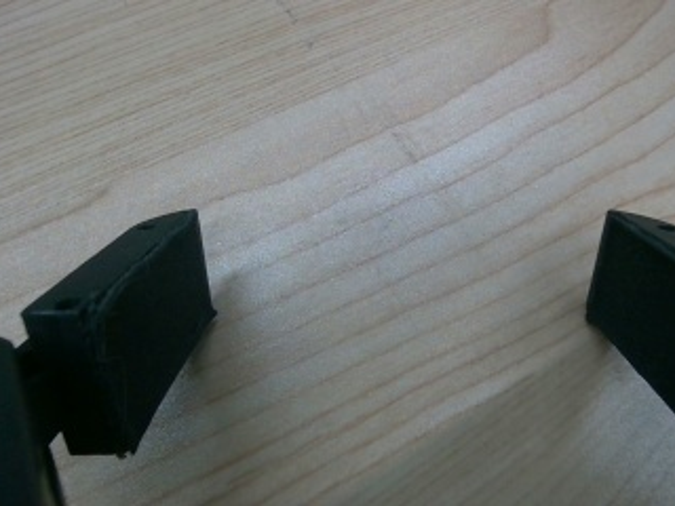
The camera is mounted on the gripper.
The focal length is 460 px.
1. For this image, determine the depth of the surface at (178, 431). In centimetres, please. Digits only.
9.9
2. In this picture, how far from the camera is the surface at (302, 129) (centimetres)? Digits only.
12.5
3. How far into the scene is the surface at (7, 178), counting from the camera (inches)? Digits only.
4.8
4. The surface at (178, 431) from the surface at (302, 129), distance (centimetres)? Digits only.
7.9
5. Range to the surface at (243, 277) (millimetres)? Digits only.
110
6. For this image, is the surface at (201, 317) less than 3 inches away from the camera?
No
